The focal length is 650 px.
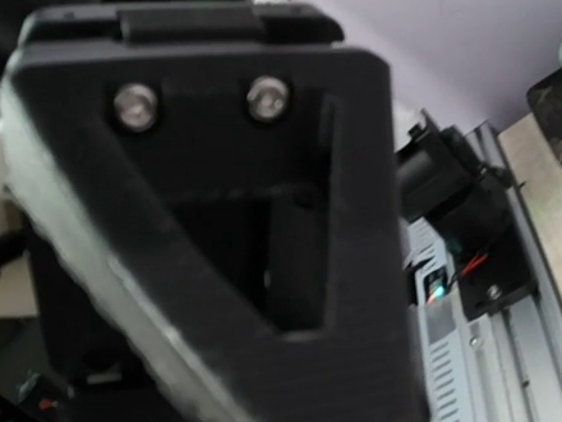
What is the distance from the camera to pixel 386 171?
9.1 cm

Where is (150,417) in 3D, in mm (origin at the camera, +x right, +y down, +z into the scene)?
(-28, 44, 135)

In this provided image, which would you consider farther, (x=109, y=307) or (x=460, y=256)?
(x=460, y=256)

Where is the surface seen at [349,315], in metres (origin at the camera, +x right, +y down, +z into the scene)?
(0.007, 0.011, 0.070)

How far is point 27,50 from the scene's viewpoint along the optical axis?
0.098 meters

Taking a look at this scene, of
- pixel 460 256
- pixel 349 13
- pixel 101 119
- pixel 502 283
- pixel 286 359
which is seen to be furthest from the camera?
pixel 349 13

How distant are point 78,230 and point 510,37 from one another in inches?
28.95

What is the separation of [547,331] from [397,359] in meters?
0.461

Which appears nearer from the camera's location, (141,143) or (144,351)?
(144,351)

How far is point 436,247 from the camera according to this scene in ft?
2.203

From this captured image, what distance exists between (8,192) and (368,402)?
0.330 feet

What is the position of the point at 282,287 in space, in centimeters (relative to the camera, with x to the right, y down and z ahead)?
(0.0, 1.5, 13.0)

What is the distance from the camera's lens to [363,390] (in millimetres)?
63

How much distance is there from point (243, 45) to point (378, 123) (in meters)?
0.027

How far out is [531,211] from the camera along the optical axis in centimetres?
59.5

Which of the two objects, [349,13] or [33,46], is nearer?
[33,46]

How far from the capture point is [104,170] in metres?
0.082

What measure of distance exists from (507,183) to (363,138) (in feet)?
1.912

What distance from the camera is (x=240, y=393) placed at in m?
0.061

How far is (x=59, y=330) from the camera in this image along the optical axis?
0.419 ft

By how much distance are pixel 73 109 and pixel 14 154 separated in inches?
0.51

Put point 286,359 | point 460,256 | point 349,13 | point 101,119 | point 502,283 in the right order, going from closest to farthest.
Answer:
1. point 286,359
2. point 101,119
3. point 502,283
4. point 460,256
5. point 349,13

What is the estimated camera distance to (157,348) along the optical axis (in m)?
0.069
